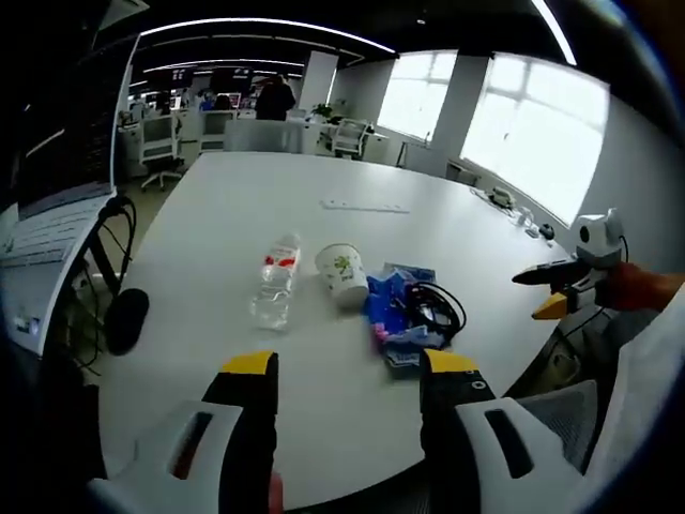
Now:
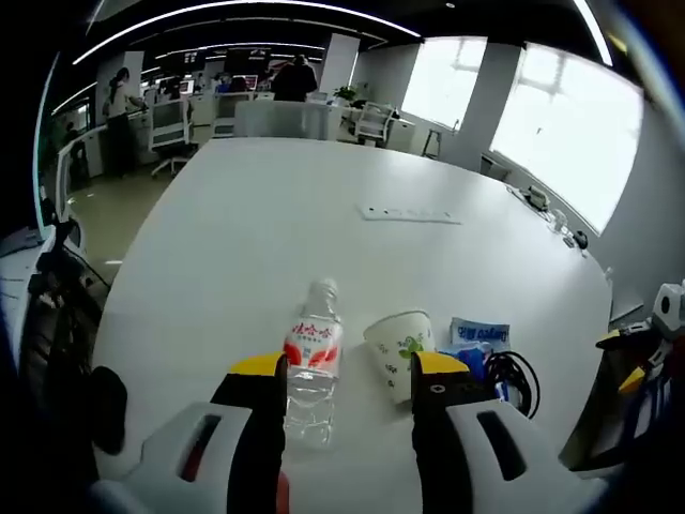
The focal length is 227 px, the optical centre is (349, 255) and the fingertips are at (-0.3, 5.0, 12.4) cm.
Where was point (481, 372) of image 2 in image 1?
[403, 293]
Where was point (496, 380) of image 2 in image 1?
[421, 306]
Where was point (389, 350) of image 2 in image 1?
[329, 265]
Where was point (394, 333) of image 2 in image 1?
[332, 255]
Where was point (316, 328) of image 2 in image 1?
[284, 249]
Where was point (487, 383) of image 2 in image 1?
[409, 304]
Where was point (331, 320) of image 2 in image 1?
[293, 248]
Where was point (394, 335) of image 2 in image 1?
[332, 256]
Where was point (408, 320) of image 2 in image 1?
[341, 249]
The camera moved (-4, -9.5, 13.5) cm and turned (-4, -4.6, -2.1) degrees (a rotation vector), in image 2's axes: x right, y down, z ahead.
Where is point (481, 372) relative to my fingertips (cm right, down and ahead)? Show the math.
In image 1: (403, 293)
Lens distortion: too large to triangulate
Depth ~ 19.4 cm
Right of the camera ~ 14.5 cm
Down from the camera ~ 12.8 cm
From the fingertips = (right, down, depth) - fingertips = (14.5, 12.8, 19.4) - (-0.3, 5.0, 12.4) = (14.8, 7.8, 7.0) cm
Between the fingers? no
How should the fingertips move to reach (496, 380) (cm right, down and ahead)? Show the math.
In image 1: (421, 306)
Lens distortion: too large to triangulate
Depth ~ 20.7 cm
Right of the camera ~ 18.3 cm
Down from the camera ~ 15.7 cm
From the fingertips = (right, down, depth) - fingertips = (18.3, 15.7, 20.7) - (-0.3, 5.0, 12.4) = (18.6, 10.7, 8.3) cm
Between the fingers? no
